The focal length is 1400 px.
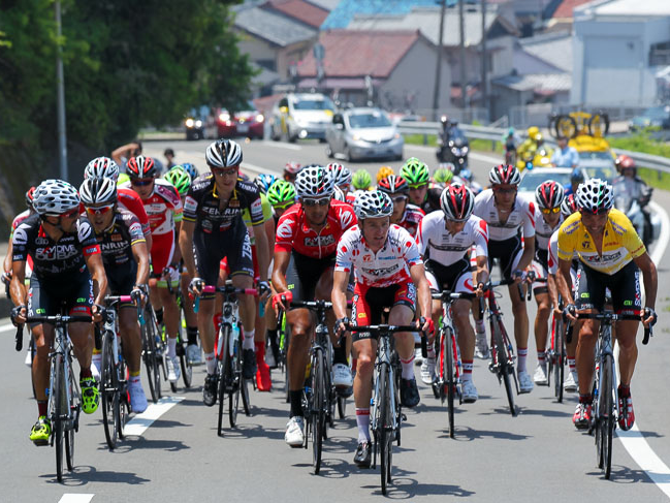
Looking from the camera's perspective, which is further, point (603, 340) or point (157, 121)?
point (157, 121)

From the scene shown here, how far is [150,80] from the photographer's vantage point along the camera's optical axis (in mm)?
36370

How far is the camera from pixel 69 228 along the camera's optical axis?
959 cm

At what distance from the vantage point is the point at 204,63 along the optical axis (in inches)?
1538

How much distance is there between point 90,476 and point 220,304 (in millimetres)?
3374

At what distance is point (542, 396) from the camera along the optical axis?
13.1 meters

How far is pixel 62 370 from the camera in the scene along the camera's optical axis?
9.21 m

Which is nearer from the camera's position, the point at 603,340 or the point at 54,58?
the point at 603,340

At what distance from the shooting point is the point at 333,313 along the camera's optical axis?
33.7 ft

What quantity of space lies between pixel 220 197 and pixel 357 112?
3402 centimetres

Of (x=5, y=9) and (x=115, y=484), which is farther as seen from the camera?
(x=5, y=9)

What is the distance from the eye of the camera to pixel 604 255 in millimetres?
10101

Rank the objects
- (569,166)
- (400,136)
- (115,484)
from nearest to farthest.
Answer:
(115,484) < (569,166) < (400,136)

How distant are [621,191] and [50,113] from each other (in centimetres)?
1606

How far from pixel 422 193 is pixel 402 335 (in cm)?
408

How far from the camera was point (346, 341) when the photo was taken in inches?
420

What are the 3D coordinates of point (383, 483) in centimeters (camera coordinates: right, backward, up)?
(31, -881, -146)

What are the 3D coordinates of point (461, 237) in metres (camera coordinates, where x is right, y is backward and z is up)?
(1.10, -12.08, 0.12)

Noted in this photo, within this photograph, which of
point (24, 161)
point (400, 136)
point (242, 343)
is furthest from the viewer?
point (400, 136)

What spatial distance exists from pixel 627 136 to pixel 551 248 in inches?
1735

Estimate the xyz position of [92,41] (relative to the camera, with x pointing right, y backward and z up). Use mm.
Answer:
(-5983, -34455, 5168)

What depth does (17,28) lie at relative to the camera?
2992 cm

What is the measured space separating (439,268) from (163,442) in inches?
120
